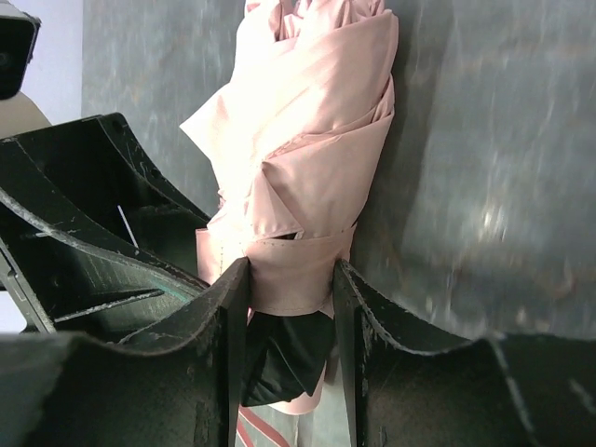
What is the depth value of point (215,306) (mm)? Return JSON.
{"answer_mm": 95}
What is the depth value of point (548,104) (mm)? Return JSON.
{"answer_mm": 107}
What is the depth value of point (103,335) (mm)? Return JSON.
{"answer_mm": 170}
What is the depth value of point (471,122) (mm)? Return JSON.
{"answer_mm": 123}
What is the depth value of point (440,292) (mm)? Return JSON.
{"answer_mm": 135}
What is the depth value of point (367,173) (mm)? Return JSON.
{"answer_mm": 137}
